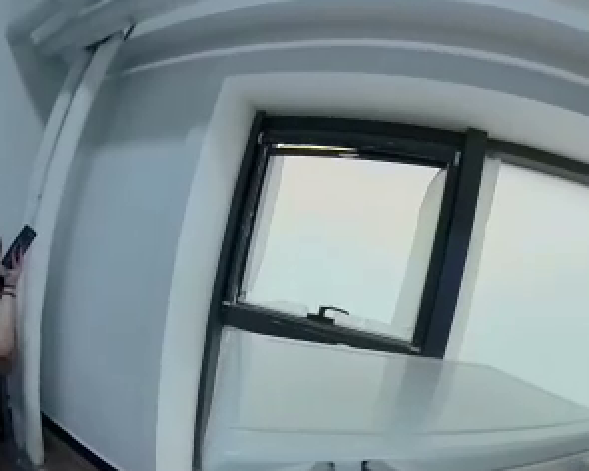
* **point (232, 246) or point (384, 410) nearer camera:** Point (384, 410)
* **point (276, 212) depth:** 1.343 m
* **true distance point (326, 150) to point (556, 116):** 0.845 m
* **depth of point (514, 400):** 0.232 m
* **point (556, 116) depth:** 0.758 m
* **distance camera to point (72, 458):** 1.088 m
